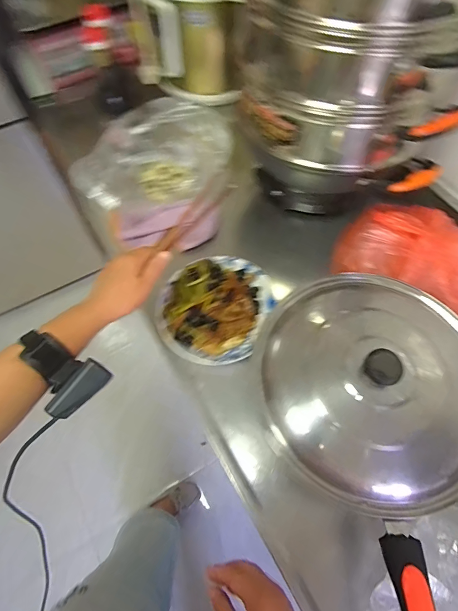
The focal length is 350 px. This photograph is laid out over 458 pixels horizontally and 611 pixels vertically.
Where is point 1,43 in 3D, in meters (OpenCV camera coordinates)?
(-0.714, -0.822, 1.092)

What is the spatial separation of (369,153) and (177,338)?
418 mm

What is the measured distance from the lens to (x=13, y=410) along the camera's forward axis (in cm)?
35.6

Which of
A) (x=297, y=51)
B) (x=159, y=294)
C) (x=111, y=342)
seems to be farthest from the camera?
(x=111, y=342)

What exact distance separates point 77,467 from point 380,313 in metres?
1.07

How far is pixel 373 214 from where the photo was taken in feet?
1.91

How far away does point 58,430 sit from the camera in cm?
109.7

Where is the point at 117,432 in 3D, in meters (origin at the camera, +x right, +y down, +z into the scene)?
(-0.379, 0.432, 1.181)

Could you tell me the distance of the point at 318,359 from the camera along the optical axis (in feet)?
1.50

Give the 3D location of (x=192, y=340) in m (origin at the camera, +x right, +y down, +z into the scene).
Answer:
(-0.059, 0.057, 0.566)

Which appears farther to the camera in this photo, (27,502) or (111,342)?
(111,342)

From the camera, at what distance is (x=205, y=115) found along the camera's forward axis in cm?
67.9

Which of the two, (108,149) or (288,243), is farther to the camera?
(288,243)

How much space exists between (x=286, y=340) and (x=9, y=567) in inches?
47.99

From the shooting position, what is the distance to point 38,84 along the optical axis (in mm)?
892

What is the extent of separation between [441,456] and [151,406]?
97.9cm

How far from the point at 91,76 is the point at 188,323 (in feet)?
2.53

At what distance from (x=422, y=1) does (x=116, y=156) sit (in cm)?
50.2

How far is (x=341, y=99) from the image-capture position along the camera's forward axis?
49.0cm

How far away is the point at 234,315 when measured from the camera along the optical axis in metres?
0.57

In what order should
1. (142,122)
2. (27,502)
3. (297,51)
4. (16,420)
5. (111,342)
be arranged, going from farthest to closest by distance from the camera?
(111,342) → (27,502) → (142,122) → (297,51) → (16,420)

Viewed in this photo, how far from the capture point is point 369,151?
54.0 cm
